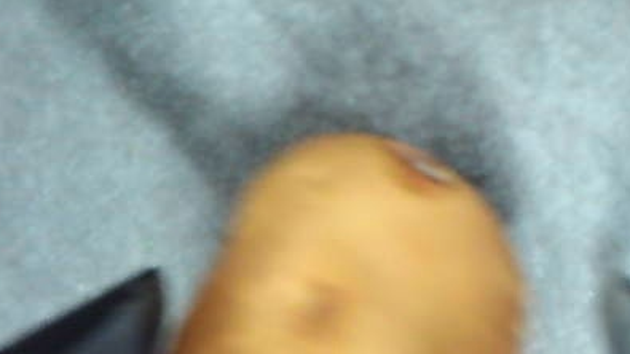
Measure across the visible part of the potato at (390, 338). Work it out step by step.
True size ≈ 5.5 cm
Opposite edges: (181, 330), (520, 343)
Apparent size = √((520 - 181)² + (343 - 330)²) = 339 px
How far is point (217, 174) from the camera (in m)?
0.15
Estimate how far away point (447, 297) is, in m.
0.11
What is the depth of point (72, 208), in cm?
16.6
